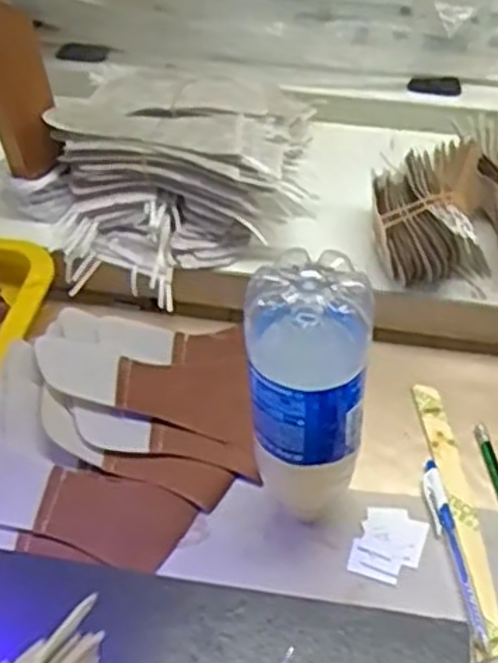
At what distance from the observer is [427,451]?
576mm

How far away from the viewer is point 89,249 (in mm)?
676

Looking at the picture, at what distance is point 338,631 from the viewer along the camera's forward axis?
47.1 cm

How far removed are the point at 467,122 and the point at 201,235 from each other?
0.245 m

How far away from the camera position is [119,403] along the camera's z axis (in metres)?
0.585

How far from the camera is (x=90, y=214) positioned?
2.214ft

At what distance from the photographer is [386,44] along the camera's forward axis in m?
0.821

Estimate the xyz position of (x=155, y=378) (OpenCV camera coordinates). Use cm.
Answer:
(-6.8, 3.6, 61.2)

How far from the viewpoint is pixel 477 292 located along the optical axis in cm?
63.9

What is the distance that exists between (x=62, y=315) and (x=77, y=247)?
61 millimetres

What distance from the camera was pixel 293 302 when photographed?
1.337ft

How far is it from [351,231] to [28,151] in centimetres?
26.6

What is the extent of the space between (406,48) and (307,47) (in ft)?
0.315

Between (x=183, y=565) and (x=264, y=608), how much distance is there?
69 millimetres

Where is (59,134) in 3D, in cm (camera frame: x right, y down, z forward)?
(-14.8, -15.2, 67.8)

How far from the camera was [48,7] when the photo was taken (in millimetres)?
870

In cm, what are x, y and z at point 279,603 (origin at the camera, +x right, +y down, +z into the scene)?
(1.9, 16.2, 48.4)

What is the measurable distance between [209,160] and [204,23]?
0.238 meters
